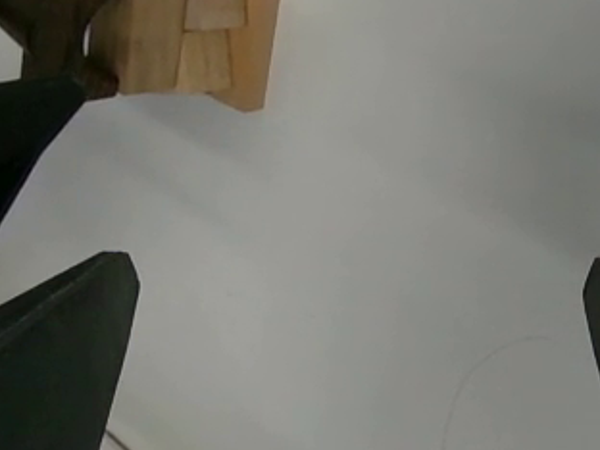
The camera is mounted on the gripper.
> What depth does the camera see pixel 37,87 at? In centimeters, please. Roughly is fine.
26 cm
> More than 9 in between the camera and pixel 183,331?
yes
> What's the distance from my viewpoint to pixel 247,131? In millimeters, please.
398 mm
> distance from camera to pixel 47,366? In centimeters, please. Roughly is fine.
11 cm
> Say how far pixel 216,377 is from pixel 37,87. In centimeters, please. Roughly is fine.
25 cm
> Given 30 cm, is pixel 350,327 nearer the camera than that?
no
